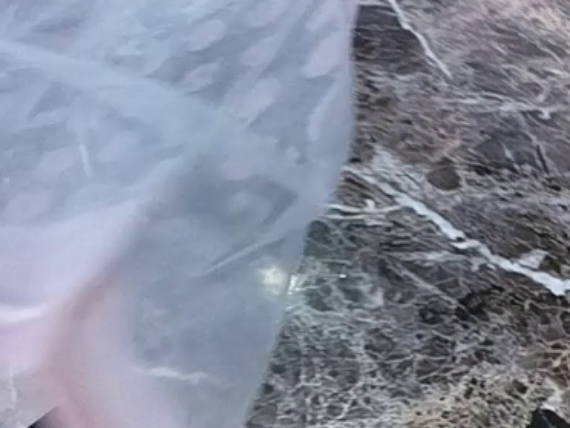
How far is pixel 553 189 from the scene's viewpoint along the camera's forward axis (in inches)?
8.77

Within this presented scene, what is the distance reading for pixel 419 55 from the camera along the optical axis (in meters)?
0.272

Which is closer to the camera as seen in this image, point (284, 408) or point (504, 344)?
point (504, 344)

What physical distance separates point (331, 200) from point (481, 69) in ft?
0.344

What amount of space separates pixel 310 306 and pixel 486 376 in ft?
0.297

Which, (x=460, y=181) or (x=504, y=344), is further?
(x=460, y=181)

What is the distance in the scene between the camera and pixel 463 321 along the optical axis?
0.223 meters

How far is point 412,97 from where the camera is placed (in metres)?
0.265

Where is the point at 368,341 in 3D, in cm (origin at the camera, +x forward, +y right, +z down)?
(23.8, 3.8, 5.9)

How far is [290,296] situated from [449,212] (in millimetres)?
88

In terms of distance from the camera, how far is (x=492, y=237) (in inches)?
9.01

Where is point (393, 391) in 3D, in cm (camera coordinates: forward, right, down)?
(22.6, 4.8, 8.1)

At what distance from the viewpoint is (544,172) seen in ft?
0.743

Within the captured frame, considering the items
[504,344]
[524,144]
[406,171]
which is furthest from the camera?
[406,171]

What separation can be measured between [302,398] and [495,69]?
192 mm

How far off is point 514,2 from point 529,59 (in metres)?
0.039

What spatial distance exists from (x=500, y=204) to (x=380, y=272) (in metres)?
0.065

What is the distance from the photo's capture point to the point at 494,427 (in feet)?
0.667

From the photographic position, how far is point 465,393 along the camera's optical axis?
21.3 centimetres

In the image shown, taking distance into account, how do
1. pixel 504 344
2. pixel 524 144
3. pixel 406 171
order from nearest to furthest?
pixel 504 344 < pixel 524 144 < pixel 406 171

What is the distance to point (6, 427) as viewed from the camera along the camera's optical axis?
21.6 cm

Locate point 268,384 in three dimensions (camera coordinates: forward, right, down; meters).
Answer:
(0.251, -0.008, 0.084)
